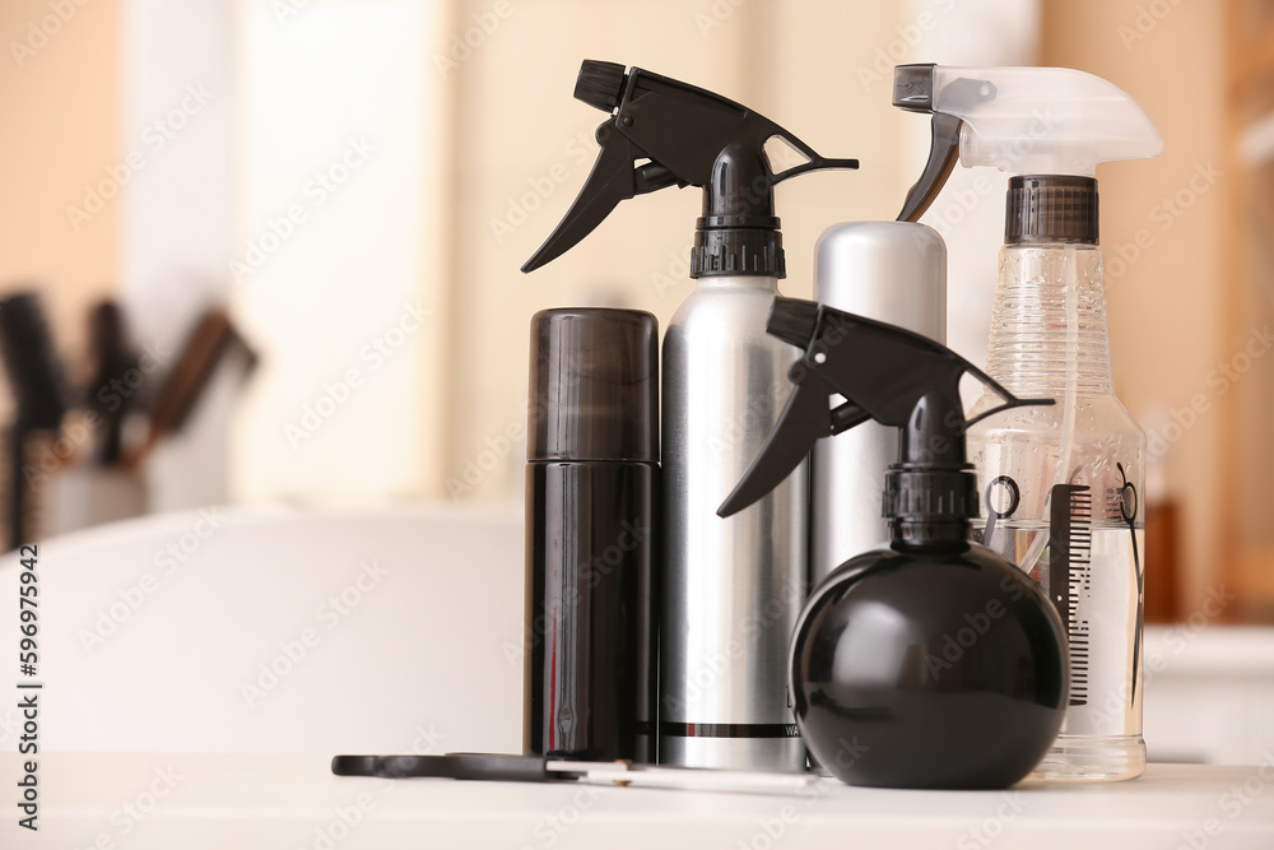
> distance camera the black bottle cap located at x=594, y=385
Somewhere near 27.0 inches.
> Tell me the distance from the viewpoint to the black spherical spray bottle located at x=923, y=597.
Maybe 24.7 inches.
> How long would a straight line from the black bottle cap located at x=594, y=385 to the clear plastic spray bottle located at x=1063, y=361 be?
Approximately 7.2 inches.
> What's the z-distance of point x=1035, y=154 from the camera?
28.3 inches.
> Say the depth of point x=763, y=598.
Looks like 26.8 inches.
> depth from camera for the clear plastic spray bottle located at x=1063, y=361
Depth: 27.7 inches.
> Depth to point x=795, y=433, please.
It's roughly 26.0 inches from the lens.
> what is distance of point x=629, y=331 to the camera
27.2 inches, roughly.
